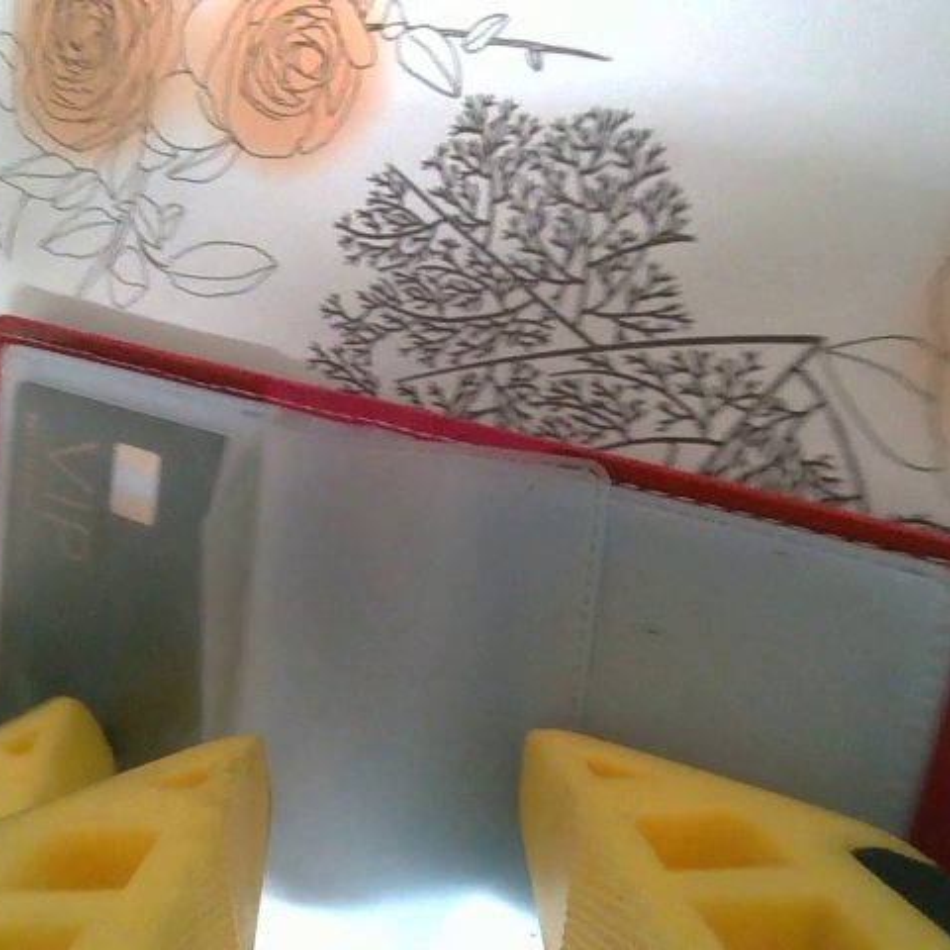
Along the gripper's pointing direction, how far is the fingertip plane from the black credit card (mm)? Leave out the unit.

36

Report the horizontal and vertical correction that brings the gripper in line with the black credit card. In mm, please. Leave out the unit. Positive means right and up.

(-43, +21)

